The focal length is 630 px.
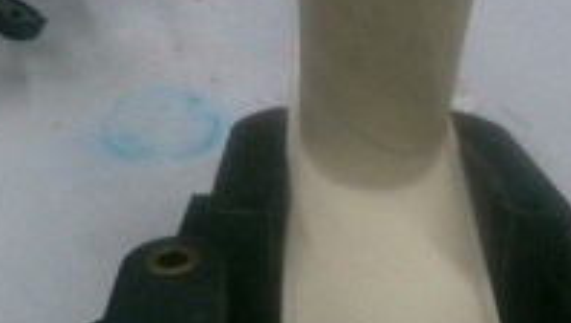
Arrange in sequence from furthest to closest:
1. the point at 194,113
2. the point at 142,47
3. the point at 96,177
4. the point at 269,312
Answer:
the point at 142,47 → the point at 194,113 → the point at 96,177 → the point at 269,312

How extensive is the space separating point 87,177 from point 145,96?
0.05m

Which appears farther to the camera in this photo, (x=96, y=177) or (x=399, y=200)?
(x=96, y=177)

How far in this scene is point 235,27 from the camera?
317 mm

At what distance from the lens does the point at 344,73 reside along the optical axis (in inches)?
3.29

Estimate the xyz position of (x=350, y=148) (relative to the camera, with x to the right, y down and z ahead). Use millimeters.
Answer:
(10, -2, 92)

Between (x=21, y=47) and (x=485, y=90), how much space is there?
0.719 feet

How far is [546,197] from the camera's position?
0.264ft

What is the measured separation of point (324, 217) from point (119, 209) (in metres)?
0.16

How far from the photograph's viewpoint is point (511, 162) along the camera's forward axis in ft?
0.29

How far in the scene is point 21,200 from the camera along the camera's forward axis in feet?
0.77

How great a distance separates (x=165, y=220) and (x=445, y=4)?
17.4cm

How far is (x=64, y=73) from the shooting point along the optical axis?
28.4 cm

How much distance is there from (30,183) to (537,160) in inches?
8.10

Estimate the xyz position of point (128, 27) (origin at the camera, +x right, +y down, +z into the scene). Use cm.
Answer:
(-7.7, -6.7, 31.2)

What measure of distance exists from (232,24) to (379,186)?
24.3cm

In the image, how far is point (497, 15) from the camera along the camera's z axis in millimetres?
343

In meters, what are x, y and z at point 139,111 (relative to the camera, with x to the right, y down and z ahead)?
(-0.062, -0.022, 0.270)

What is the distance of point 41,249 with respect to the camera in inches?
8.65

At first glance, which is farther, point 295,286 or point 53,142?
point 53,142

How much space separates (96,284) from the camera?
212 mm

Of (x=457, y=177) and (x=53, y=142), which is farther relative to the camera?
(x=53, y=142)

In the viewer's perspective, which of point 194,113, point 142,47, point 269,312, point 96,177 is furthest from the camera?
point 142,47
